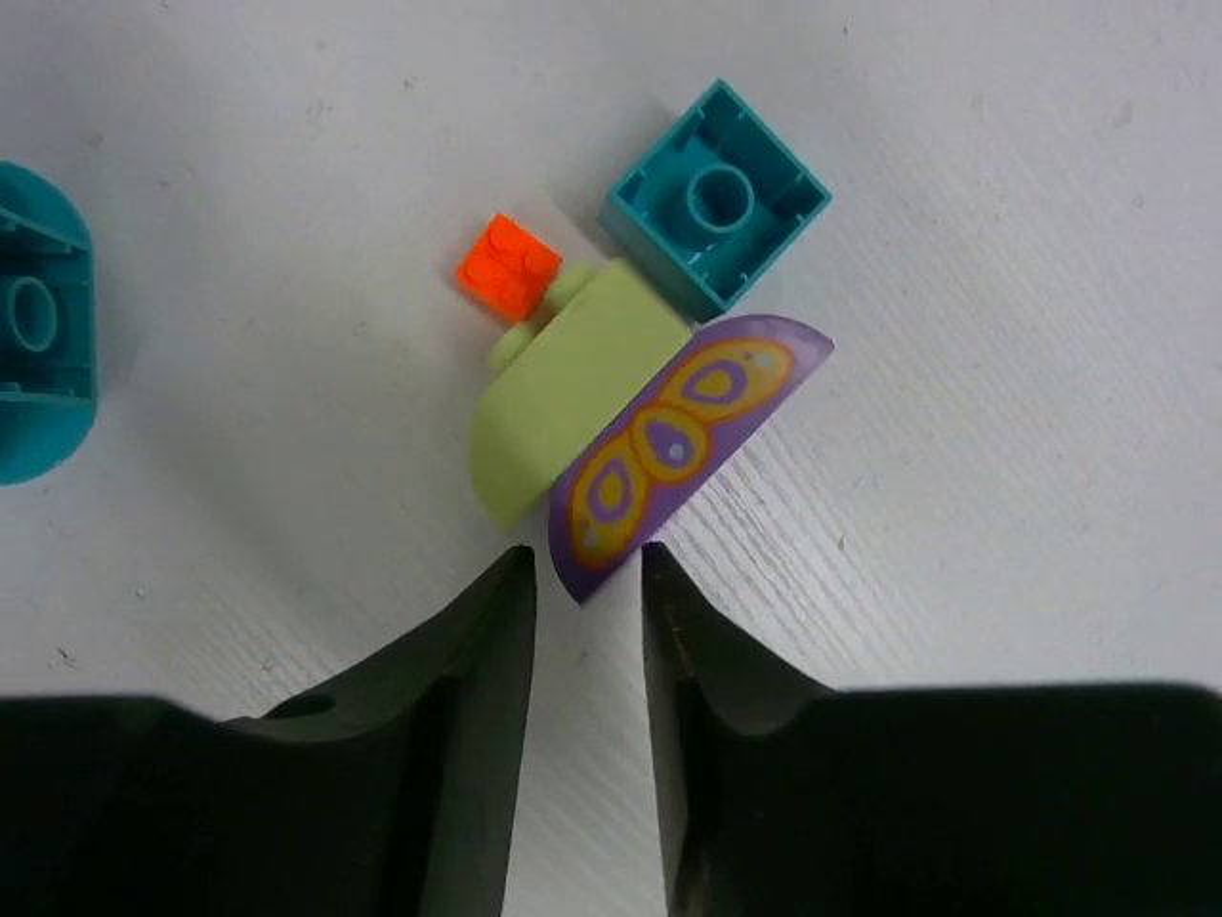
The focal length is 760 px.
1. If the two objects switched spots, which would shift right in the camera's view, the small orange brick near (510, 260) or the teal brick near (720, 197)?
the small orange brick
2. Which one, the teal brick near (720, 197) or the small orange brick near (510, 260), is not the rightmost of the two?
the small orange brick
